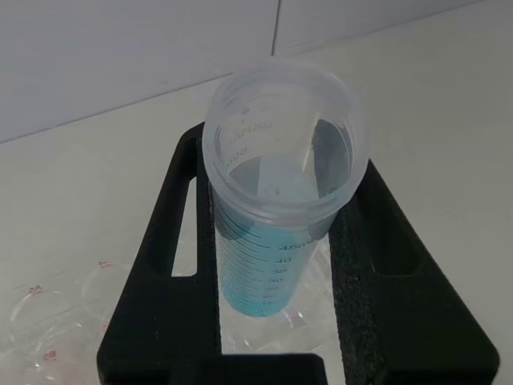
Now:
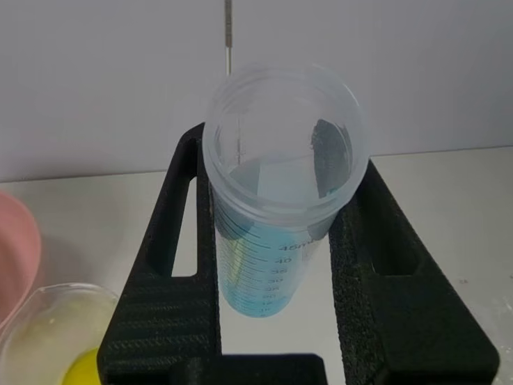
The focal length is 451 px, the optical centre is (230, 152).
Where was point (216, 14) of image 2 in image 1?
out of view
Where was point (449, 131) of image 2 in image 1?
[97, 88]
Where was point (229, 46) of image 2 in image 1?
out of view
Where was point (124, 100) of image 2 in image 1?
out of view
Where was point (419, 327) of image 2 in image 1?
on the gripper
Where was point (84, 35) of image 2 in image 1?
out of view
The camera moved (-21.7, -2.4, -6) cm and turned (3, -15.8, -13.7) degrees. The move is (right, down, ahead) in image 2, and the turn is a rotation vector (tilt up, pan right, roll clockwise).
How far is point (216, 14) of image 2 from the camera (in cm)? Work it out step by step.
Same point in image 1: out of view, so can't triangulate
Depth by eye ~ 33.3 cm
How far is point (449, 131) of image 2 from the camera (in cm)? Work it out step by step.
Same point in image 1: (97, 88)
Lens distortion: small
With the camera's turn undone = (97, 88) rotated by (-3, 15.8, 13.7) degrees = (240, 100)
Parallax in x = 240 - 449 = -209 px
Pixels from centre = 240 - 230 = 10 px
Depth = (focal length * move right - pixels from centre * move ahead) / parallax = (451 * (-21.7) - 10 * (-6)) / (-209) = (-9786.7 - (-60)) / (-209) = -9726.7 / (-209) = 46.5 cm
